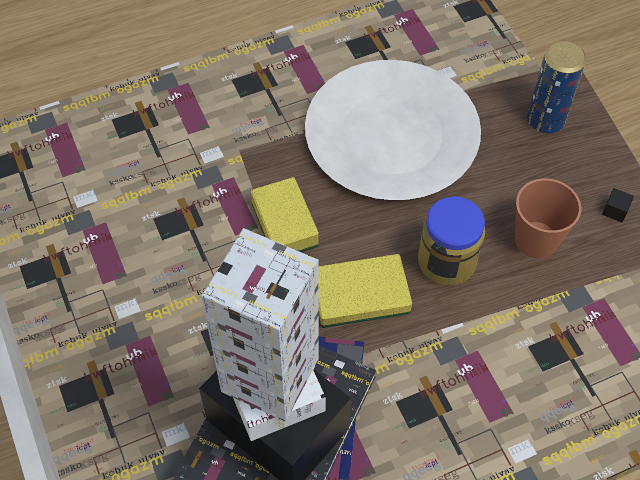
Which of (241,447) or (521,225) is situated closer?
(241,447)

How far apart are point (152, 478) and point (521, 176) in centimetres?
61.4

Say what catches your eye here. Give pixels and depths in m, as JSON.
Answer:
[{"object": "box", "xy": [264, 322], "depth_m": 0.811}, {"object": "jar", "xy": [451, 240], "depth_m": 1.179}]

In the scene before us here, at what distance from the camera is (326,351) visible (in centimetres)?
115.9

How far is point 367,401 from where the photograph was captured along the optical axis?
1.18 metres

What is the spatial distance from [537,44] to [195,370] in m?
1.72

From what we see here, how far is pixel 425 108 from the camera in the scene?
1.40 m

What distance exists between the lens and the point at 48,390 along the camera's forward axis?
118.8 cm

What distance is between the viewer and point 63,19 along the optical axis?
2667 mm

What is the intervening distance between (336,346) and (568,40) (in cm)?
170.4

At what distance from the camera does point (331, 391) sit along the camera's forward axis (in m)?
1.04

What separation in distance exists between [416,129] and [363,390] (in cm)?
41.3

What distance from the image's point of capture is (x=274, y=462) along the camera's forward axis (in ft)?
3.41

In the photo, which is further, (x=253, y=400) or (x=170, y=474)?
(x=170, y=474)

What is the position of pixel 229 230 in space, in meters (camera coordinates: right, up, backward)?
(-0.117, 0.012, -1.303)

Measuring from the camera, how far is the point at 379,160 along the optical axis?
1355mm

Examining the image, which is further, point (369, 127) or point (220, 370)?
point (369, 127)

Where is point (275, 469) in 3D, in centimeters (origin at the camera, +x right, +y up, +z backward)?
(-4.7, -24.0, -105.8)
